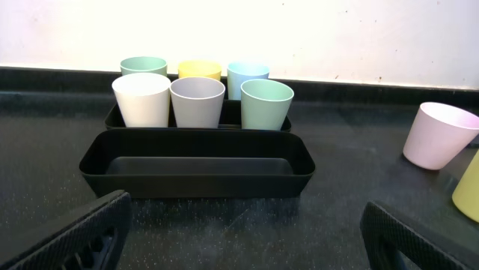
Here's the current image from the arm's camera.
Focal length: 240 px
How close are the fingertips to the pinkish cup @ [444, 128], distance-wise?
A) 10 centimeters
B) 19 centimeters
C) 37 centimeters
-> C
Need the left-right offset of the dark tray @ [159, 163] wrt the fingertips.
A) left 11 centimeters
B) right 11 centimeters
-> A
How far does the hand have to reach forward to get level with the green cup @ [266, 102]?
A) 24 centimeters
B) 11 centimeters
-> A
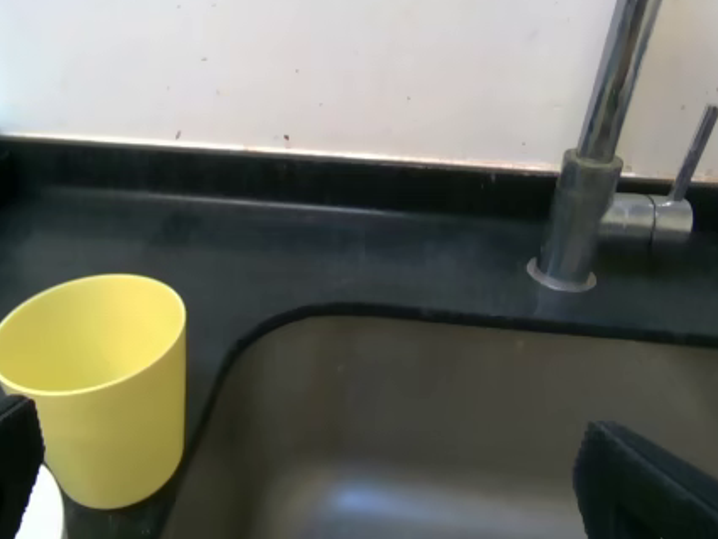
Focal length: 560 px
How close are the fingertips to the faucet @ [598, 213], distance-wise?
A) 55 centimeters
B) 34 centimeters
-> B
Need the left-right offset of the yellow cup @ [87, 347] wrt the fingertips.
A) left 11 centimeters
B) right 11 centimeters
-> A
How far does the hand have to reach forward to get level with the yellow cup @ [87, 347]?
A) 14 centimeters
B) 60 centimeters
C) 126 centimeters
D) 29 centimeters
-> A
